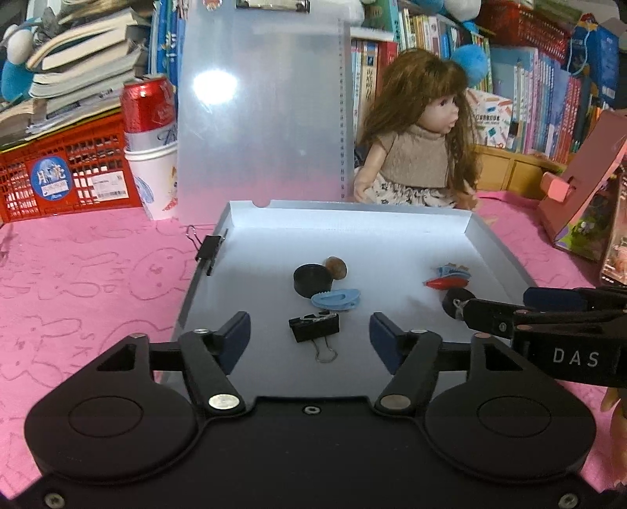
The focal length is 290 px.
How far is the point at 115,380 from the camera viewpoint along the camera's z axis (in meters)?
0.057

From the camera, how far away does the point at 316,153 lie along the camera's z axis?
356mm

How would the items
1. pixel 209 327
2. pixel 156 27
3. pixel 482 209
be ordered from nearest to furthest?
pixel 209 327
pixel 156 27
pixel 482 209

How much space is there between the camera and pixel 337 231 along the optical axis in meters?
0.323

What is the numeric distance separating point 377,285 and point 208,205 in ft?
0.708

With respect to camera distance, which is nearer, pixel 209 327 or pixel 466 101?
pixel 209 327

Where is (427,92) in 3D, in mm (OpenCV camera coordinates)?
(133, -177, 283)

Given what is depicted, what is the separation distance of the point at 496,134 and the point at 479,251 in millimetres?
272

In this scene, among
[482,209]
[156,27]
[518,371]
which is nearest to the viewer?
[518,371]

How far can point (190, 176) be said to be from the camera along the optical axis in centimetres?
32.4

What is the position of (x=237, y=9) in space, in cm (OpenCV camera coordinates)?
(-9.6, -30.8, 27.8)

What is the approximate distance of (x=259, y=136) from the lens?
0.340 meters

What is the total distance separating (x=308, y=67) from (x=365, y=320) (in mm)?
316

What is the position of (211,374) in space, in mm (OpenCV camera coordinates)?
(-27, 34, 70)

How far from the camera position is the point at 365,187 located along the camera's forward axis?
1.203 feet

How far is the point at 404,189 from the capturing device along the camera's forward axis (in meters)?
0.384

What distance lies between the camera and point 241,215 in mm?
320

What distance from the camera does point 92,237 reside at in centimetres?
30.5

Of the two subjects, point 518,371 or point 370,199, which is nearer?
point 518,371

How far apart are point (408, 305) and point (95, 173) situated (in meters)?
0.448

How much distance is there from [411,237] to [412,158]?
0.112 m

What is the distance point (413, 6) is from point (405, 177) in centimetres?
31.1

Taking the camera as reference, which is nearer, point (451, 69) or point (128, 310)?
point (128, 310)
